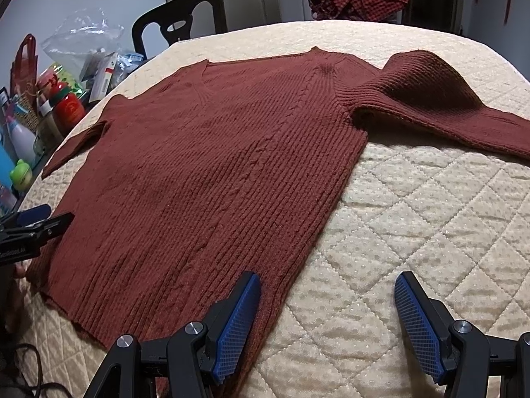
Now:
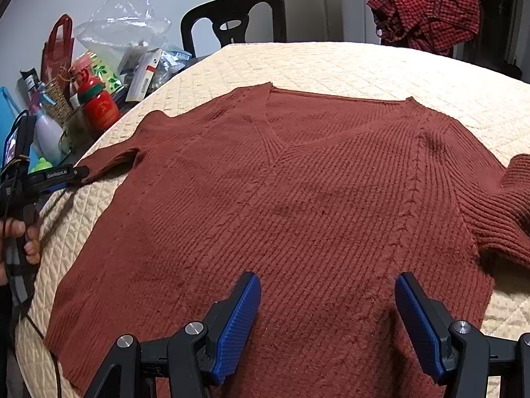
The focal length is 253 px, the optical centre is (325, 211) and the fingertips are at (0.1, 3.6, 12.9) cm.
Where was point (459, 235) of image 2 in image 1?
[332, 108]
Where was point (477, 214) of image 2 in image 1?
[349, 94]
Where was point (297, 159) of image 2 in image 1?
[221, 98]
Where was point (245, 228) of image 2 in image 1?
[180, 140]
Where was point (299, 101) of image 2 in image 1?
[228, 67]
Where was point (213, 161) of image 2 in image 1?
[162, 113]
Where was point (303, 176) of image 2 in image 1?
[224, 104]
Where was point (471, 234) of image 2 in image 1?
[342, 106]
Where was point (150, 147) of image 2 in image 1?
[114, 119]
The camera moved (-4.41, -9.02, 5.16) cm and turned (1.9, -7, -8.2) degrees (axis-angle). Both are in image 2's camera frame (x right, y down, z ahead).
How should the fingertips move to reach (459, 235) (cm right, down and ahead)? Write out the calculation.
Match in image 1: (332, 108)
Lens distortion: too large to triangulate
Estimated depth ≈ 14.5 cm
Right of the camera ≈ 8.6 cm
Down from the camera ≈ 1.5 cm
Offset = (right, down, depth) − fingertips = (8.6, 1.5, 14.5) − (0.1, 3.6, 12.9) = (8.5, -2.1, 1.6) cm
Would the fingertips close on that exact spot? no
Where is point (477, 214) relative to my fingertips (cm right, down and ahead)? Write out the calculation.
Match in image 1: (349, 94)
Lens distortion: too large to triangulate
Estimated depth ≈ 14.9 cm
Right of the camera ≈ 10.3 cm
Down from the camera ≈ 0.2 cm
Offset = (right, down, depth) − fingertips = (10.3, 0.2, 14.9) − (0.1, 3.6, 12.9) = (10.2, -3.4, 2.0) cm
Would the fingertips close on that exact spot? no
